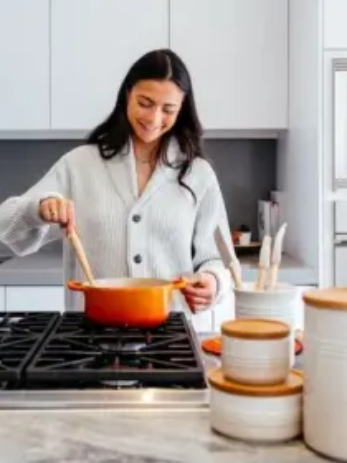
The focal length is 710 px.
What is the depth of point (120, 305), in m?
1.22
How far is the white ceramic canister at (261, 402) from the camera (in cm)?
80.8
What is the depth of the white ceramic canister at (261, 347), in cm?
82.1
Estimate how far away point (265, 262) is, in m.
1.15
